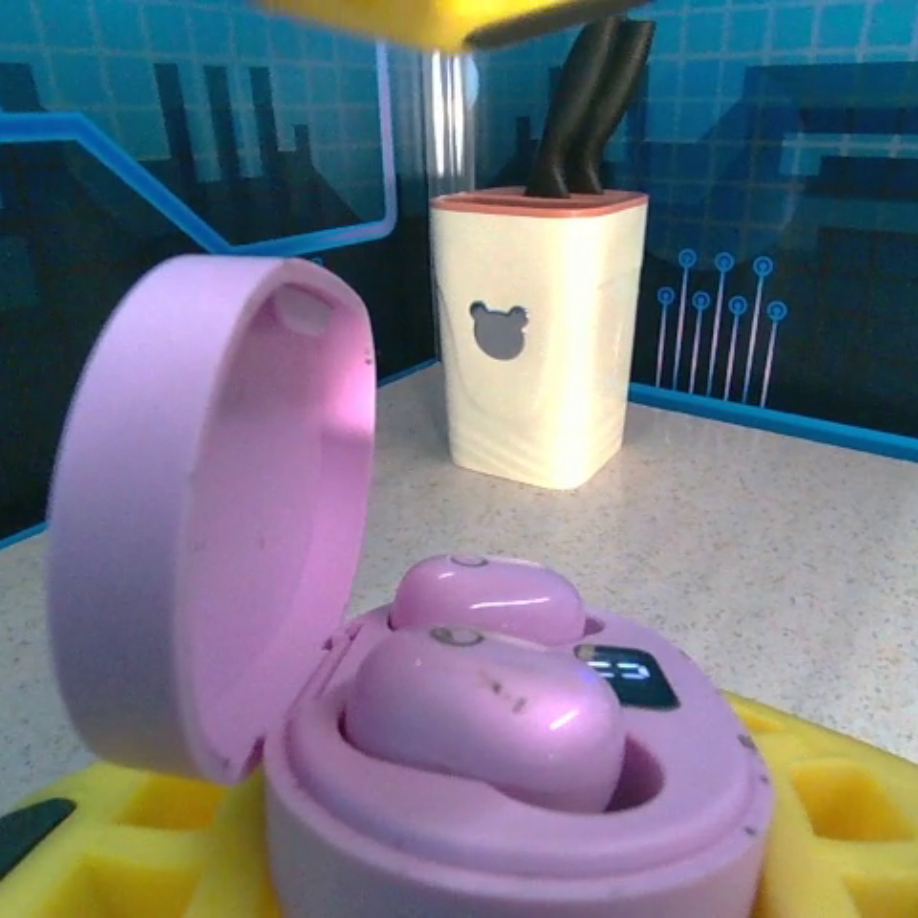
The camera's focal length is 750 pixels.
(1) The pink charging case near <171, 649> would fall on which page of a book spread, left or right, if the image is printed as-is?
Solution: left
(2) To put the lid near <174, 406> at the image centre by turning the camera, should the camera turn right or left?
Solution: left
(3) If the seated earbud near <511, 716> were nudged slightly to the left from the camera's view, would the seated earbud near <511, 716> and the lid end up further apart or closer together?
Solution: closer together
